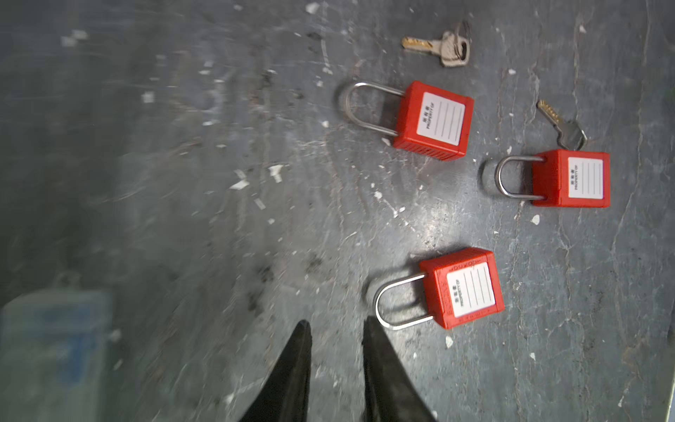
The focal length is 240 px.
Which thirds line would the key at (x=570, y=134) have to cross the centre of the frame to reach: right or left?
left
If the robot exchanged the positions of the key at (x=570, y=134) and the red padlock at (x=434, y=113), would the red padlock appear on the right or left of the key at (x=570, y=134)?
right
